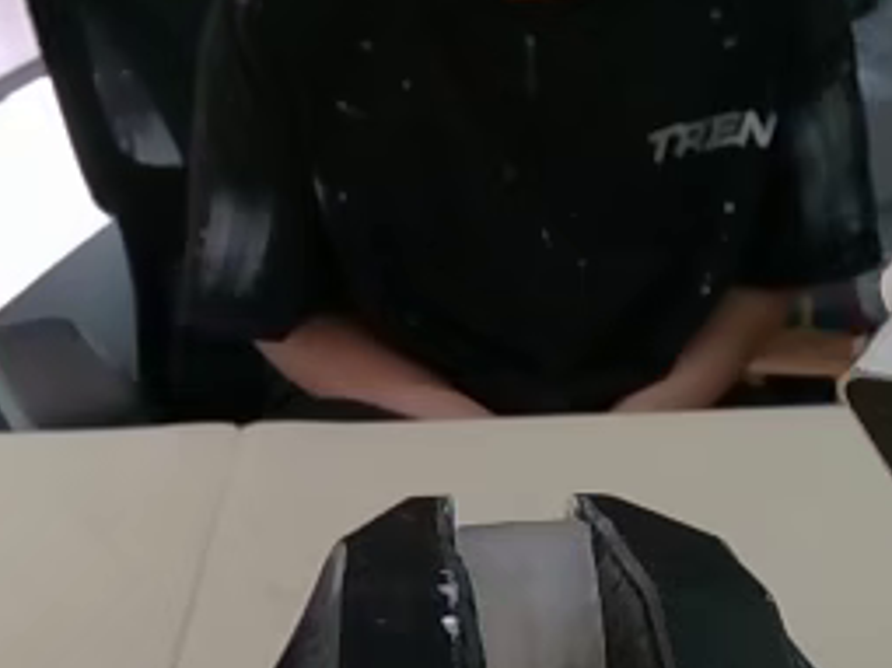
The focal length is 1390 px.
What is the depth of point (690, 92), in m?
0.900
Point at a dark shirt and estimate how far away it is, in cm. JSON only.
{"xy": [526, 190], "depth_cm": 92.4}
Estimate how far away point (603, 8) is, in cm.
87.7
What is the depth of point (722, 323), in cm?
100.9
